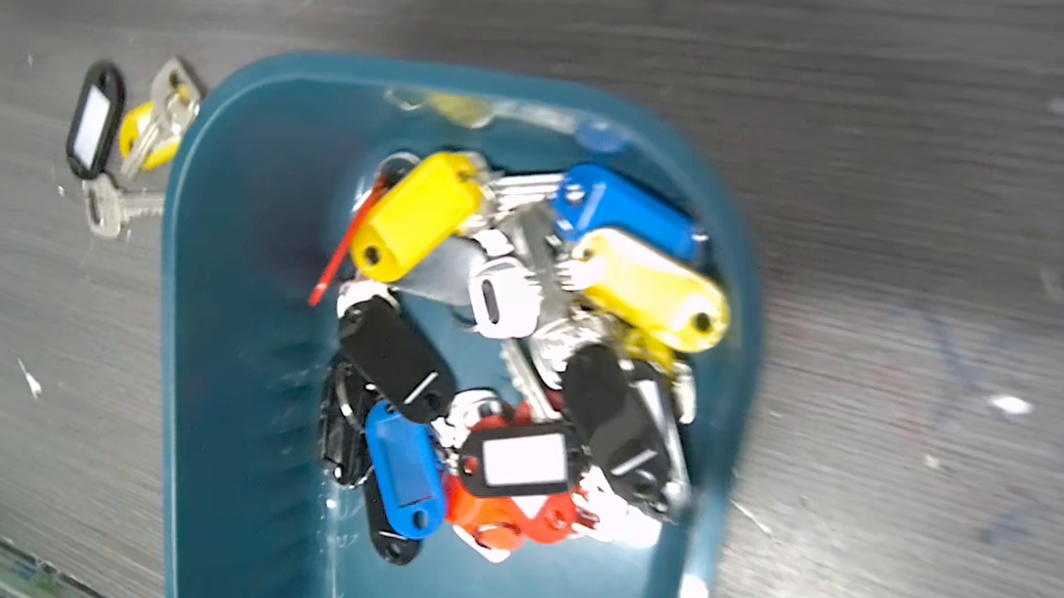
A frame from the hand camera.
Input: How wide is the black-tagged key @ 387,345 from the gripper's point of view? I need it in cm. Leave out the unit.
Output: 2.4
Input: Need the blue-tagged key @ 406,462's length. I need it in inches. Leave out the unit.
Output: 1.7
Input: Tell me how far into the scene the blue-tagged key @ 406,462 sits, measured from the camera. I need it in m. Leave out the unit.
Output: 0.222
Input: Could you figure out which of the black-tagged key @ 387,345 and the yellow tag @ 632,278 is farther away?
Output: black-tagged key
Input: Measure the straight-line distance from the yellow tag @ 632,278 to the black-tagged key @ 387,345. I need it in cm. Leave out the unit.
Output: 8.9
